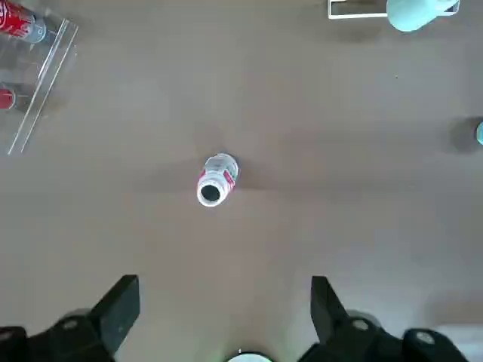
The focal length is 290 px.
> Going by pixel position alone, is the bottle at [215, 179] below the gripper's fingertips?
No.
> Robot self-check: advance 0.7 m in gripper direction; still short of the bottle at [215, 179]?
No.
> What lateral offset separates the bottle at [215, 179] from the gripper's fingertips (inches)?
About 1.5 in left.
